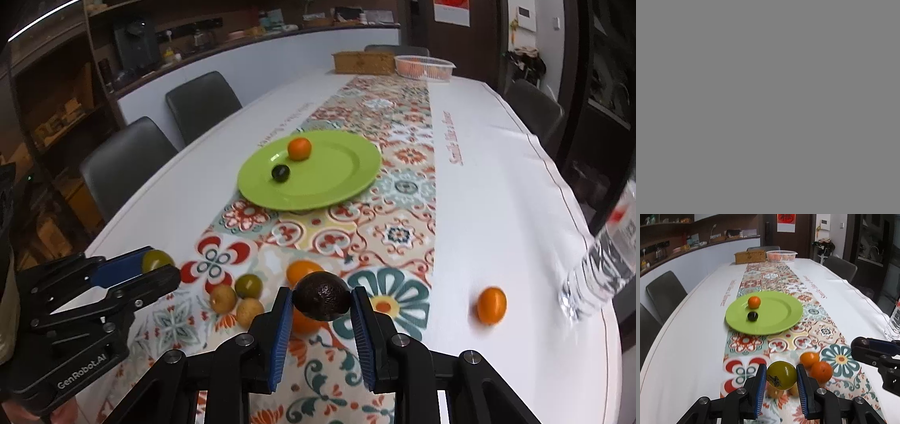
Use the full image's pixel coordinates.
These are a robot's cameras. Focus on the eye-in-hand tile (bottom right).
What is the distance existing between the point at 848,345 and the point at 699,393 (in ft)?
1.11

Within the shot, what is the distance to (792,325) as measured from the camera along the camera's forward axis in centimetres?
29.4

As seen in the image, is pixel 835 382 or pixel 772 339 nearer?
pixel 835 382

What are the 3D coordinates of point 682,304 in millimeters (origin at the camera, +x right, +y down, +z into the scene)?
(-395, -78, 483)

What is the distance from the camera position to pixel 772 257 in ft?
3.09

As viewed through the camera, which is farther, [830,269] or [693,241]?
[693,241]

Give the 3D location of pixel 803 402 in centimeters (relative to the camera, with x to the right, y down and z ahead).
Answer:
(2.2, 5.5, 6.9)

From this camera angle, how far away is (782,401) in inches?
6.80

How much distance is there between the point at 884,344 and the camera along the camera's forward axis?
0.11 metres

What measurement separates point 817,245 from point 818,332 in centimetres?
212.6

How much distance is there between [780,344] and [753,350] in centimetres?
6.0

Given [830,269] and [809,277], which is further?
[830,269]

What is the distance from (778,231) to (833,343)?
7.790ft

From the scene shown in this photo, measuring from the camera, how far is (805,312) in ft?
1.22

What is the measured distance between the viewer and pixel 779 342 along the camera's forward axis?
27.8cm

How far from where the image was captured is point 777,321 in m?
0.33

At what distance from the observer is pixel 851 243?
1373mm
